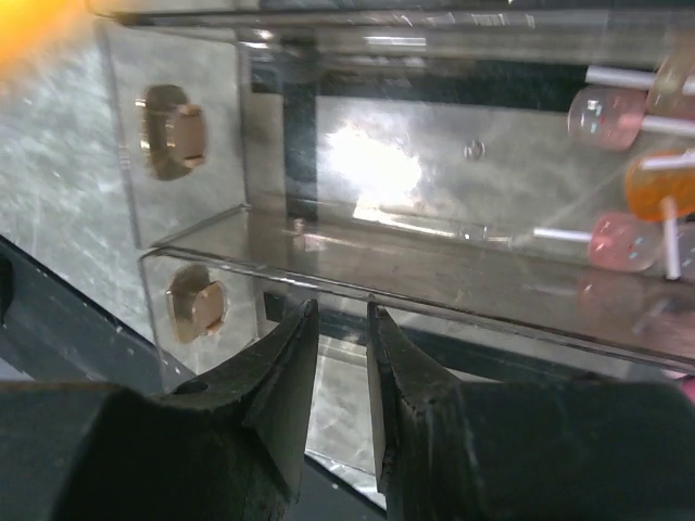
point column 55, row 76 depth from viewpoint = 0.239 metres
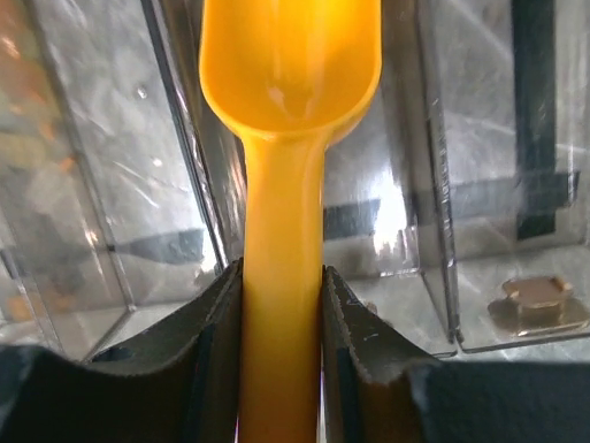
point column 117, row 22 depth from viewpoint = 0.198 metres
